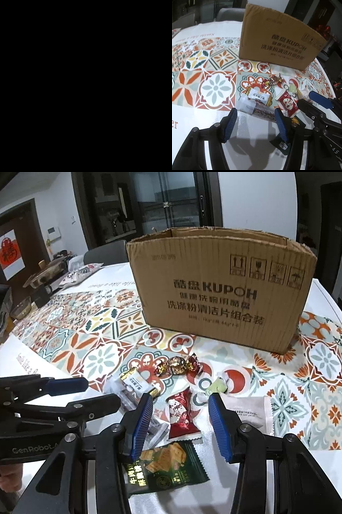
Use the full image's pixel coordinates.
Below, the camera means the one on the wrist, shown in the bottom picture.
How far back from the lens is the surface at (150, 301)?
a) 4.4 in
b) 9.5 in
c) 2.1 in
b) 9.5 in
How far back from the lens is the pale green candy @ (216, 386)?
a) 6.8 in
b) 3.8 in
a) 6.8 in
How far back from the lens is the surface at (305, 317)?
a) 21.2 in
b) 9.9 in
b) 9.9 in
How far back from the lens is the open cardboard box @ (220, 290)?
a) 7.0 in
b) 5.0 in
a) 7.0 in
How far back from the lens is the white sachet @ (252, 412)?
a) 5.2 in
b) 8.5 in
a) 5.2 in
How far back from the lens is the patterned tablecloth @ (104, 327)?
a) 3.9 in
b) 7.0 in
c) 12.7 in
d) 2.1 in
c) 12.7 in
